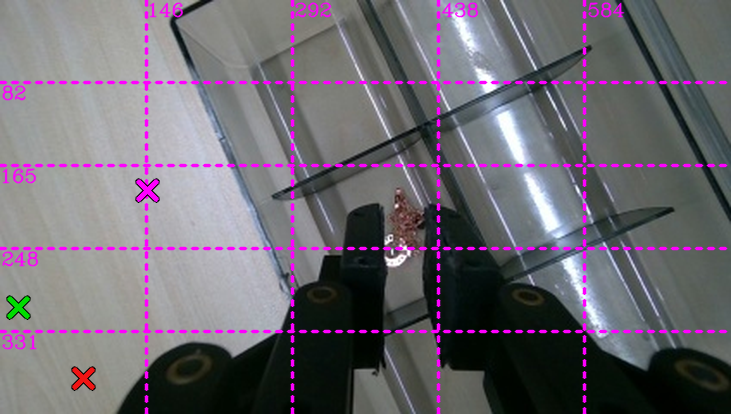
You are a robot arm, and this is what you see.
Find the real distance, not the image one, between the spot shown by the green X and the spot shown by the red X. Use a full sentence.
The spot shown by the red X lies at a distance from the spot shown by the green X of about 0.044m.
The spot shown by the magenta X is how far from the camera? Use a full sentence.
From where the picture was taken, the spot shown by the magenta X is about 0.164m away.
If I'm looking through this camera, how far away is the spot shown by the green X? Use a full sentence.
The range from the camera to the spot shown by the green X is 0.169m.
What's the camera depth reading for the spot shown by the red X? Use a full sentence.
The distance from the camera to the spot shown by the red X is 0.165m.
